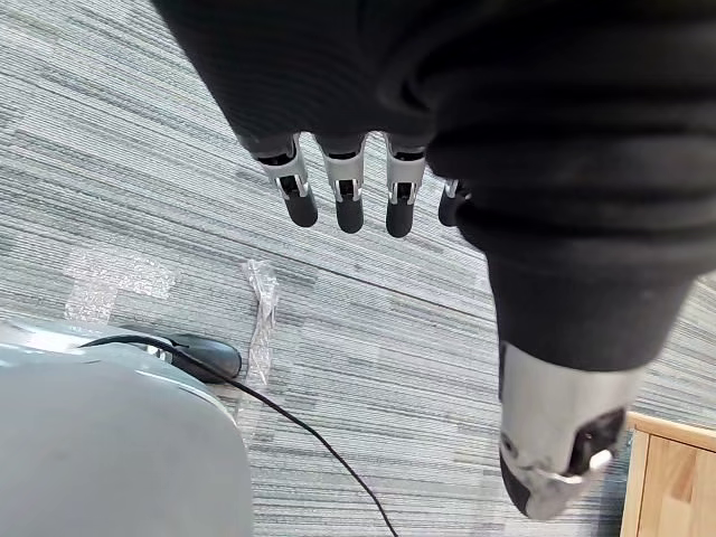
depth to pixel column 39, row 170 = 483 mm
range to pixel column 341, row 276 = 628 mm
range to pixel column 239, row 179 = 581 mm
pixel column 138, row 139 camera distance = 529 mm
